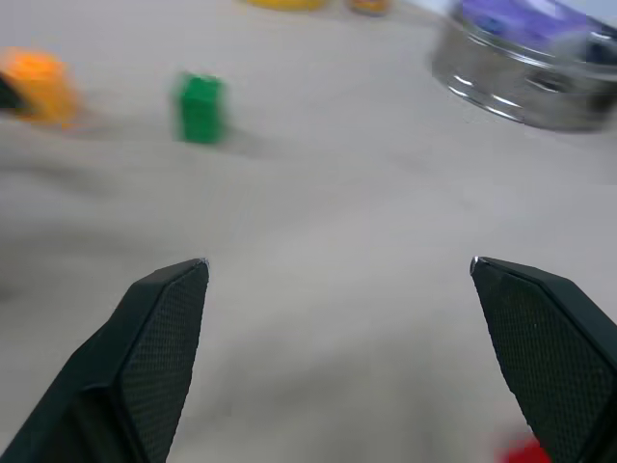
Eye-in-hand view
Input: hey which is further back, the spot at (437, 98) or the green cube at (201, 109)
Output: the spot at (437, 98)
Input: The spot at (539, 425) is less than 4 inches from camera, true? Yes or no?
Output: yes
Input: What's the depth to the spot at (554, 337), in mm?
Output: approx. 69 millimeters
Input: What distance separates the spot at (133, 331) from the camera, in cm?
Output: approx. 6.3 centimeters
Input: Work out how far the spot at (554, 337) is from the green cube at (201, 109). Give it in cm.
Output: approx. 24.5 centimeters
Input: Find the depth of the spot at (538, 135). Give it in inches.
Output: approx. 13.5 inches
